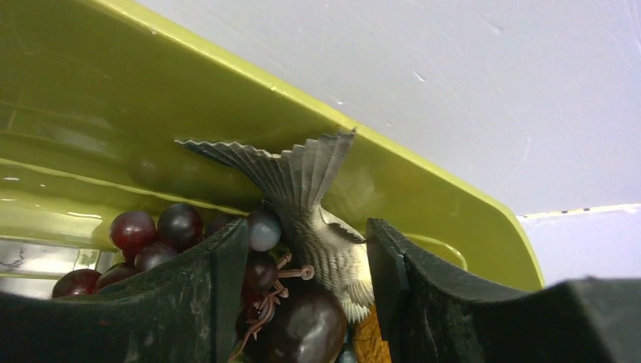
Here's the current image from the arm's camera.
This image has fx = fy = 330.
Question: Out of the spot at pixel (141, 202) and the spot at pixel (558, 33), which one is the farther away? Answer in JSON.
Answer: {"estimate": "spot at pixel (141, 202)"}

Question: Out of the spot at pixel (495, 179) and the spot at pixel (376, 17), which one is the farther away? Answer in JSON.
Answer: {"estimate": "spot at pixel (495, 179)"}

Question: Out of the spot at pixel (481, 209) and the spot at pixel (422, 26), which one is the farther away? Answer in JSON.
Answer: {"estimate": "spot at pixel (481, 209)"}

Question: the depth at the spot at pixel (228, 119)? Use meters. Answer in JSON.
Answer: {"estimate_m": 0.098}

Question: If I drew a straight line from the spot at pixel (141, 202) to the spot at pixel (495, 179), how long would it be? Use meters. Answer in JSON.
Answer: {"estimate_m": 0.251}

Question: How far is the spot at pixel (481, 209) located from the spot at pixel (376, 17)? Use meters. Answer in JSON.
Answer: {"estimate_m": 0.109}

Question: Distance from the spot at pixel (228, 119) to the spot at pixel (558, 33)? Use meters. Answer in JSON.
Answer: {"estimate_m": 0.138}

